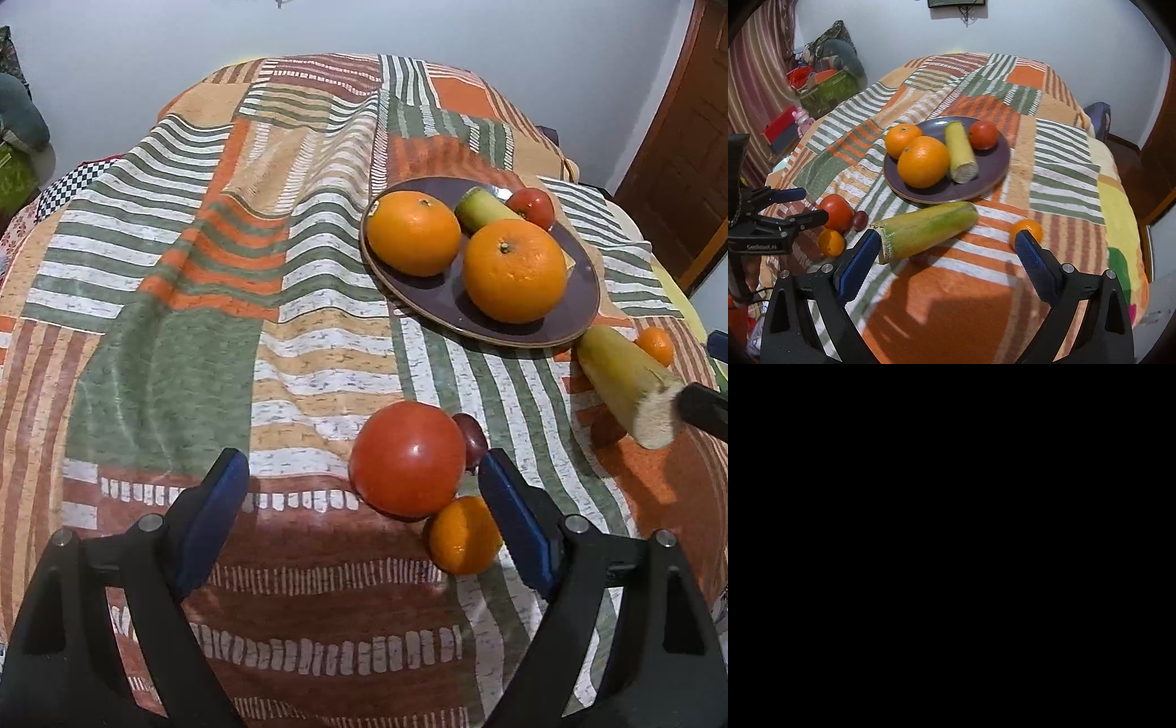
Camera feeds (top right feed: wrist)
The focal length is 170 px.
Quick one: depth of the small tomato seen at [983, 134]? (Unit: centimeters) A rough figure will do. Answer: 23 centimeters, roughly.
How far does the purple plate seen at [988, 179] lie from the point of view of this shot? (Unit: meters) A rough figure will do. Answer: Looks like 0.21 meters.
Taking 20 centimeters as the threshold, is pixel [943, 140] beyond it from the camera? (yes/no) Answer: Yes.
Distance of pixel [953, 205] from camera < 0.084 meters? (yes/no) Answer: No.
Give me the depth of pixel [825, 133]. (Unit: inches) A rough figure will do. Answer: Estimated at 13 inches.
